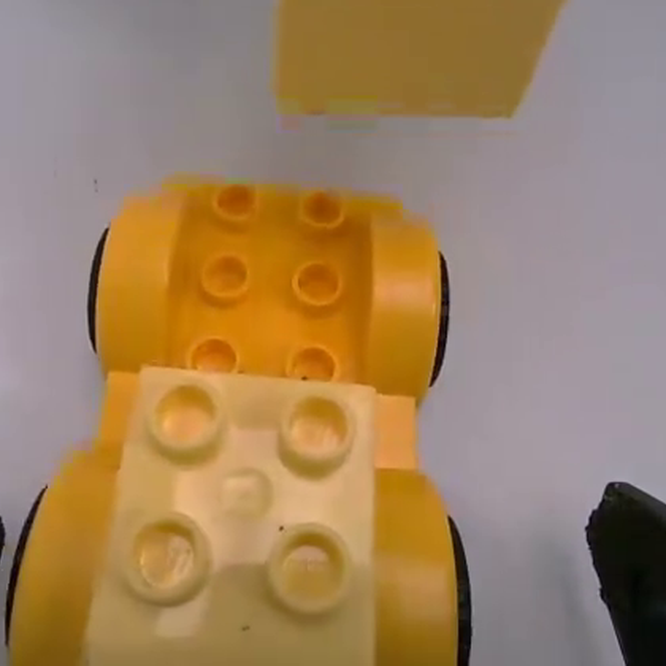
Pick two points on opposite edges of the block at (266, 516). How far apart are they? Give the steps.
Actual size ≈ 3.1 cm
Edge pixels: (113, 516), (373, 516)
Size in the image = 373 − 113 = 260 px
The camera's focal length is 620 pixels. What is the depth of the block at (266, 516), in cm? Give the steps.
Distance = focal length × actual size / size in the image = 620 × 3.1 / 260 = 7.4 cm
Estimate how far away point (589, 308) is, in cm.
13.7
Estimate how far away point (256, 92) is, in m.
0.16
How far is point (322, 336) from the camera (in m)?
0.10
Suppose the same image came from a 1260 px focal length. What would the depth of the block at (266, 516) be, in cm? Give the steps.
Distance = focal length × actual size / size in the image = 1260 × 3.1 / 260 = 15.0 cm
